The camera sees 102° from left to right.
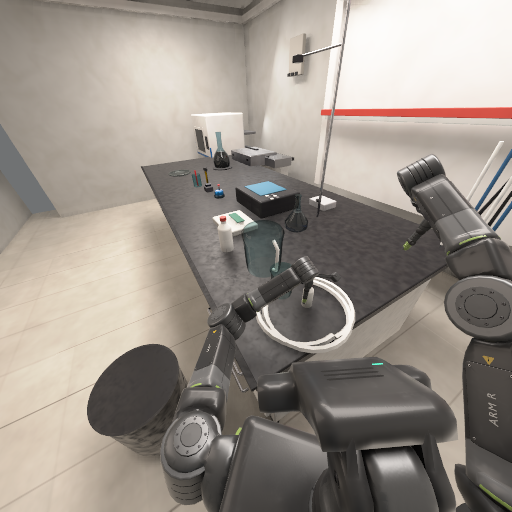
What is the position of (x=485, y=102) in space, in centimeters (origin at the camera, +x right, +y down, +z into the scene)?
(126.9, -84.9, 114.1)

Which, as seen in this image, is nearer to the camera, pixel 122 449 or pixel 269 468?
pixel 269 468

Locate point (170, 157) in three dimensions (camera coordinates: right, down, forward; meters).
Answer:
(-1.825, -2.102, 4.404)

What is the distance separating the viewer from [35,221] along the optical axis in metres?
3.923

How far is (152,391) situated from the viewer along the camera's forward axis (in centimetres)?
105.2

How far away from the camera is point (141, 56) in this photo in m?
3.465

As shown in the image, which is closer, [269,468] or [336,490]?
[336,490]

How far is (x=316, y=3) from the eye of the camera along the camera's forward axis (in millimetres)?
2625

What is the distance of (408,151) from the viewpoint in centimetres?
152.8

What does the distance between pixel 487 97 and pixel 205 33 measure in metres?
4.605

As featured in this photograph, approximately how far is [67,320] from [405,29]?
3.558 m

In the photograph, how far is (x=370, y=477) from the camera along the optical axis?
0.137m

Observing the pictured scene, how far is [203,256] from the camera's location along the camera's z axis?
4.059 feet

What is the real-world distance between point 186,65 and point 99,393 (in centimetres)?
504.8

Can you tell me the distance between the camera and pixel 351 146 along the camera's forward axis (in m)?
1.902

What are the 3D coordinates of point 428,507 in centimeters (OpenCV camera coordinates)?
(10.8, 15.7, 12.9)

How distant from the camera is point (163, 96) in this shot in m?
3.857

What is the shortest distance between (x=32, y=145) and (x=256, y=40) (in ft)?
13.932

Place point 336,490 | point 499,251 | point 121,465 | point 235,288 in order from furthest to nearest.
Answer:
point 121,465 > point 235,288 > point 499,251 > point 336,490

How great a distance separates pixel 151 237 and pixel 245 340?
9.870 ft

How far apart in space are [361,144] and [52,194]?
198.81 inches

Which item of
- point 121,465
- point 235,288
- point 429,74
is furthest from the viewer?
point 429,74

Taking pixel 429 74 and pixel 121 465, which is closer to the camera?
pixel 121 465
